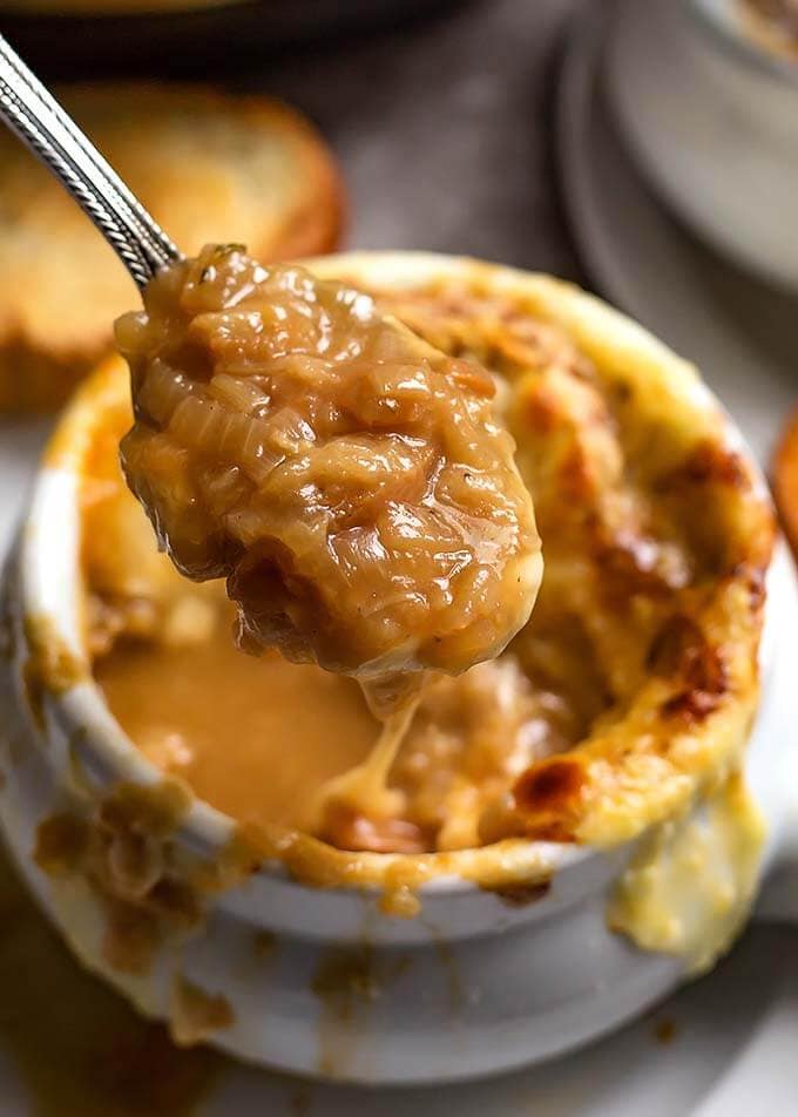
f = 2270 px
<question>I'd like the distance from the camera to the spot at pixel x=351, y=523. (Unit: centimeters) Reply in plain English.</question>
<answer>27.0 cm.</answer>
<question>how far the french onion soup at x=507, y=715 from the spoonful of onion soup at x=328, y=480
(Unit: centimeters) Reply in plain English.</question>
<answer>Roughly 7.4 cm in a straight line.</answer>
<question>How far away does the spoonful of onion soup at x=328, y=480 sit from the point where this was shot? (Unit: centimeters) Reply in plain English.</question>
<answer>Maybe 27.0 cm.</answer>
<question>Who's farther from the camera here, the spot at pixel x=295, y=479 or the spot at pixel x=727, y=918? Reply in plain English.</question>
<answer>The spot at pixel x=727, y=918 sits farther back.</answer>
<question>Tell me the distance from the viewpoint to the french onion soup at x=507, y=715. (Unit: centimeters) Reply in plain English.</question>
<answer>33.1 cm.</answer>
